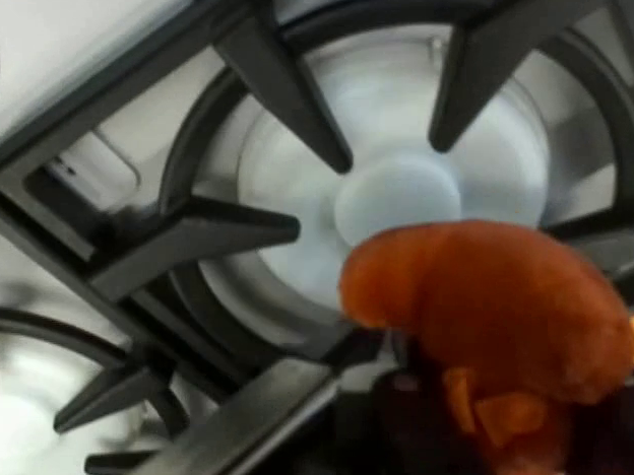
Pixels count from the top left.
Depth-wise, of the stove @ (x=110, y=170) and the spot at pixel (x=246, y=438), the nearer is the spot at pixel (x=246, y=438).
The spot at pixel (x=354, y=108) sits 16.4 centimetres from the camera.
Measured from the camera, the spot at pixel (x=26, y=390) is 21.6 centimetres away.
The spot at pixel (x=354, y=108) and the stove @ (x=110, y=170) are 6.1 centimetres apart.
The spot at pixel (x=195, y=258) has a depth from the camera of 18.0 centimetres.
